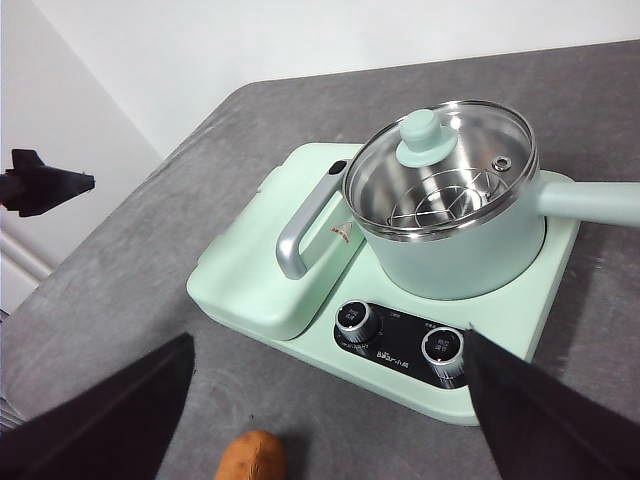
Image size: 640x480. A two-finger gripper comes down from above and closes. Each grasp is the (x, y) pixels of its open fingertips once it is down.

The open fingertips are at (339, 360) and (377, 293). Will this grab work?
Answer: No

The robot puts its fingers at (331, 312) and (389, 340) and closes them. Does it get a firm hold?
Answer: Yes

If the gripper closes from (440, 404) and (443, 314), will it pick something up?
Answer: No

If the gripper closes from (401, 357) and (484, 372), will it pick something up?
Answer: Yes

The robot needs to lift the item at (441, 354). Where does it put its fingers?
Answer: [[412, 353], [475, 358]]

